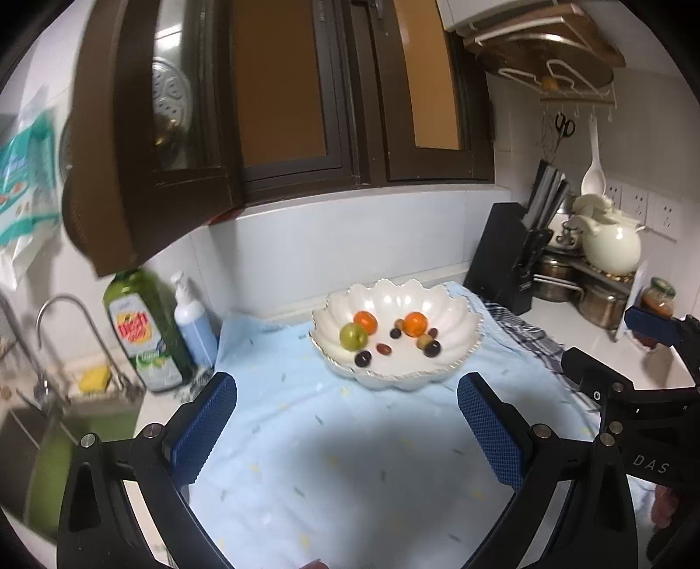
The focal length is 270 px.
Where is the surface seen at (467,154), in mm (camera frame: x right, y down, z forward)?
(315, -376, 584)

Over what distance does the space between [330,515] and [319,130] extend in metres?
0.699

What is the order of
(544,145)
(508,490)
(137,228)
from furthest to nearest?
(544,145) → (508,490) → (137,228)

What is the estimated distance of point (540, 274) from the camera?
0.521 metres

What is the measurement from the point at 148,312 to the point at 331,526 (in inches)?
15.08

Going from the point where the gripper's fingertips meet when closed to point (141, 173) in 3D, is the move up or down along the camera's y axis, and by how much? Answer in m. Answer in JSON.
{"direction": "up", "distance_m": 0.139}

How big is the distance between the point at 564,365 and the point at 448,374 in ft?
0.902

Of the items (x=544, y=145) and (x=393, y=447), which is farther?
(x=544, y=145)

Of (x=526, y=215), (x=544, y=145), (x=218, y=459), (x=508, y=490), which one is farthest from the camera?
(x=544, y=145)

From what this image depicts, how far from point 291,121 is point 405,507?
714 mm

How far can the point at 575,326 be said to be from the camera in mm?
432

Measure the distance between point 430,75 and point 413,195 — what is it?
1.166ft

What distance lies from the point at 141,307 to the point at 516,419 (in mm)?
450

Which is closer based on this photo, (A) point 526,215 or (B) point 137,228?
(B) point 137,228

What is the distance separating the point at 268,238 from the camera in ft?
1.514

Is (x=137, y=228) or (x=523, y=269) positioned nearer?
(x=137, y=228)

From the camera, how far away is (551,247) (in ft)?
1.599

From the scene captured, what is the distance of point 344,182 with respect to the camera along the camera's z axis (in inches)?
22.85

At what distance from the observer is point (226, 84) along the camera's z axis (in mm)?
323

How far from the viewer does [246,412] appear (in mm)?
352

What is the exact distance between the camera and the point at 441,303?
495 millimetres

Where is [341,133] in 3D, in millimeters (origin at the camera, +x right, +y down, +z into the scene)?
(-14, -386, 549)

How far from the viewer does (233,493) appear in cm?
23.3

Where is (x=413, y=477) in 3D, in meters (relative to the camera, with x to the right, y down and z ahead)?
(0.075, 0.203, 0.248)

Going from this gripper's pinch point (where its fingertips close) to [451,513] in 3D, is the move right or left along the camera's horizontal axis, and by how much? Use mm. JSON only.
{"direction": "right", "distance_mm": 109}

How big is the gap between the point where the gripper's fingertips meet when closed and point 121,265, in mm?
191

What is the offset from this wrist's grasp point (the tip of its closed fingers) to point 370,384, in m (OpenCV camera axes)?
(0.033, 0.084, 0.222)
